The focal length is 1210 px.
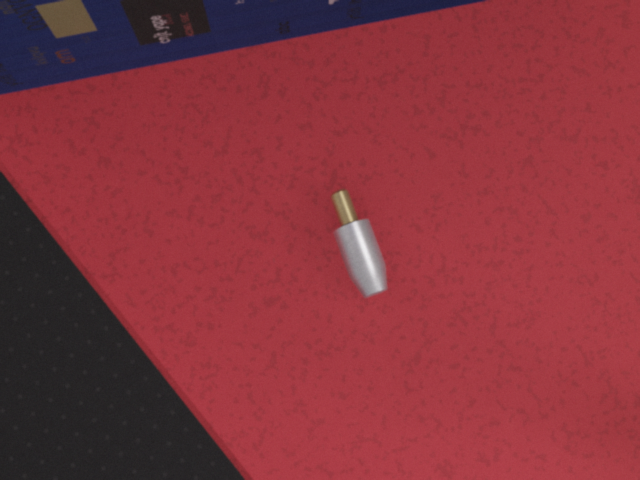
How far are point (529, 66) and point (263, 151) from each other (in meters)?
0.084

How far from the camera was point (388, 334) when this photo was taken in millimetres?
354

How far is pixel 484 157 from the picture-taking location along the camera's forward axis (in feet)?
1.189

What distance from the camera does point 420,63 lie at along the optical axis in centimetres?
36.7

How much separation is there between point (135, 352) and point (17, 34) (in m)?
0.726

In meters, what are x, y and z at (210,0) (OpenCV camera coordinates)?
(-0.029, -0.064, 0.323)

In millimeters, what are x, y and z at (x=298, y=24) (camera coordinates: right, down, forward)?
(-6, -63, 356)

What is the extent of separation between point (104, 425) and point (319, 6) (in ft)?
2.393

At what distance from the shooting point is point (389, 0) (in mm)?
351

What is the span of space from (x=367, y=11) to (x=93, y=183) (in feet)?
0.314

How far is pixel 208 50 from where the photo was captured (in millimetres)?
363

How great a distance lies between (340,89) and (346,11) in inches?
0.97

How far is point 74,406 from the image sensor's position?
1.018 m

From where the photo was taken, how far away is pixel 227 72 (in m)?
0.366

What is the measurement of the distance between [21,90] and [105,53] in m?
0.034

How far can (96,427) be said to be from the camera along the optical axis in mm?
1016

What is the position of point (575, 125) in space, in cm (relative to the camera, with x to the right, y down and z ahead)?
(7.7, -3.4, 36.4)

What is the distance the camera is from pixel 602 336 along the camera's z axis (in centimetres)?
35.4
